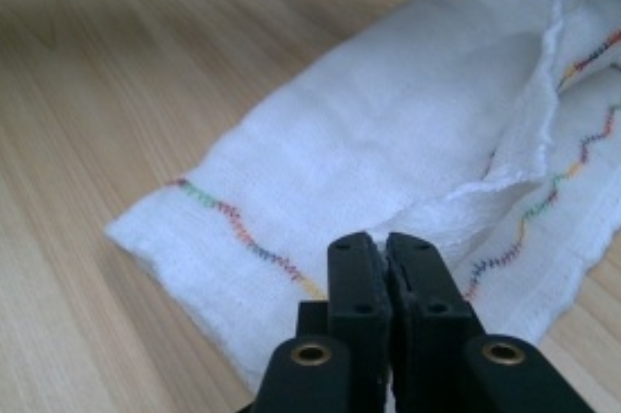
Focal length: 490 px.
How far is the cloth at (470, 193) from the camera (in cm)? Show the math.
True size ~ 14.7 cm
Edge pixels: (349, 43), (563, 308)
Apparent size = sqrt((563 - 349)**2 + (308 - 43)**2) = 341 px
Distance = focal length * true size / apparent size = 490 * 14.7 / 341 = 21.1 cm
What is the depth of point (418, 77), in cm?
22.2
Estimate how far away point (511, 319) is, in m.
0.177
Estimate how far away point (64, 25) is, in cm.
23.4
